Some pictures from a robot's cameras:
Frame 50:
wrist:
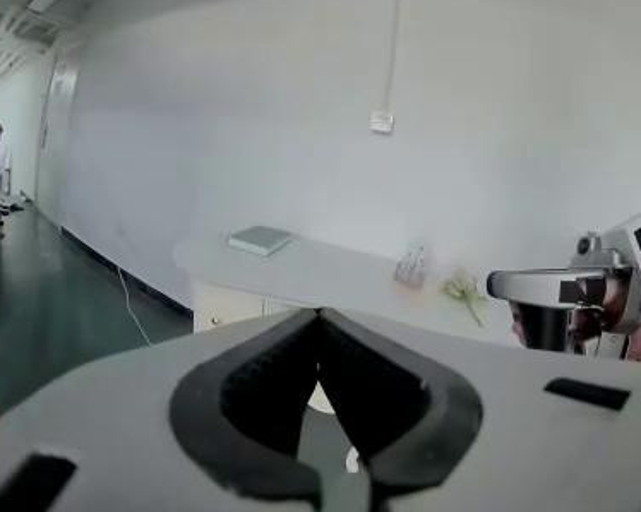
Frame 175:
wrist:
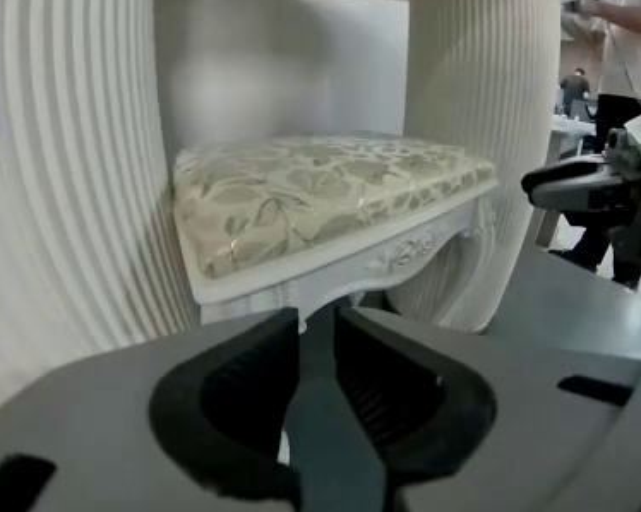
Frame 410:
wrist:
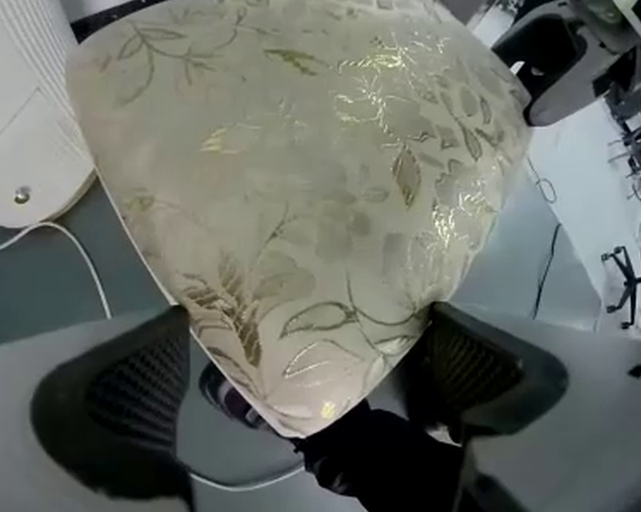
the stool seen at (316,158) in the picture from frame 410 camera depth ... 3.4 inches
